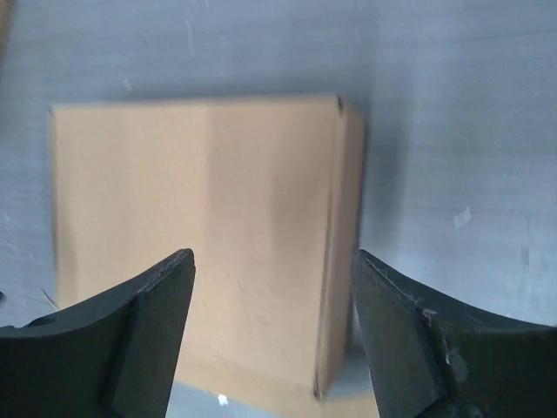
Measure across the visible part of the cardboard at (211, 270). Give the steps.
Actual span ≈ 21.4 cm
Endpoints: (205, 100), (217, 393)
Apparent span = sqrt((217 - 205)^2 + (393 - 100)^2) = 293 px
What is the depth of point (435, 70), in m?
0.222
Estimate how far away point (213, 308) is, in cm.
24.3
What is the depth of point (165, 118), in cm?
24.2
